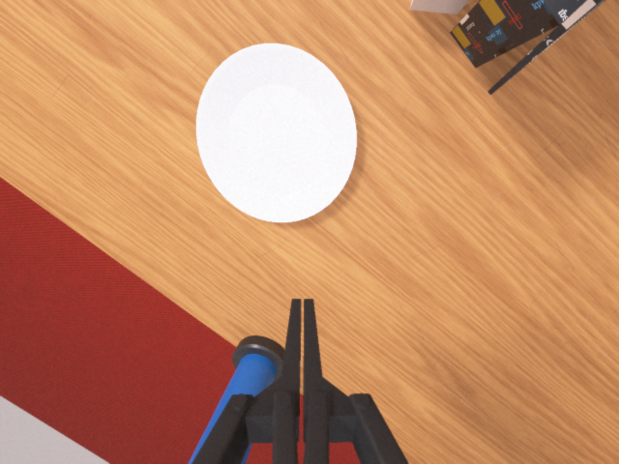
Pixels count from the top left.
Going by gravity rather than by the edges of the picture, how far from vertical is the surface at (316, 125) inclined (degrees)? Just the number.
90
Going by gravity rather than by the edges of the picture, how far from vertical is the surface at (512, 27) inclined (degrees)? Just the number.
0
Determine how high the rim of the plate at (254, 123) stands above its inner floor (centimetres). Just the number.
1.2
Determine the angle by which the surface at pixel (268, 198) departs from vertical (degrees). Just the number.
67
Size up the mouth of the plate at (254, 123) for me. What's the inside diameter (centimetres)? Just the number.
16.5
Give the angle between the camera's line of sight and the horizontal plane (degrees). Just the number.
64
